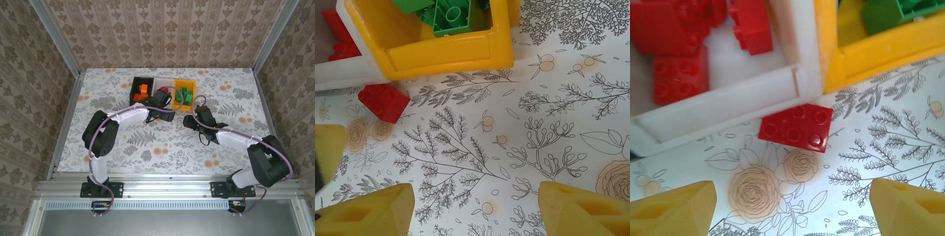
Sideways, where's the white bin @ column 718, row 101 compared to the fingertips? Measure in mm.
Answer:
Estimate: 42 millimetres left.
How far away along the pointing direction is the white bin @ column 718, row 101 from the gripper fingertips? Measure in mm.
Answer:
Something like 34 millimetres.
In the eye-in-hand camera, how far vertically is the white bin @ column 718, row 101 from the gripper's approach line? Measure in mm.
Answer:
Shift 33 millimetres up to line up.
